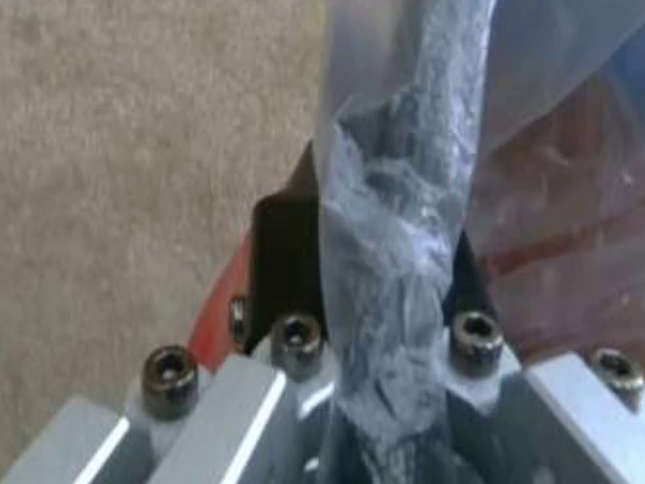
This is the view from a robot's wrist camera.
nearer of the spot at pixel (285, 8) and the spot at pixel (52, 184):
spot at pixel (52, 184)
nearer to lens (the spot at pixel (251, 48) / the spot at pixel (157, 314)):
spot at pixel (157, 314)
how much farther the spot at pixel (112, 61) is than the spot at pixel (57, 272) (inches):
3
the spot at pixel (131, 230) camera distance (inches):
19
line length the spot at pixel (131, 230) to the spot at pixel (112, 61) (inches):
5
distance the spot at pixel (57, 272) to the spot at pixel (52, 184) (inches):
2
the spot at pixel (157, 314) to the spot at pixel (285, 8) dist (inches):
11
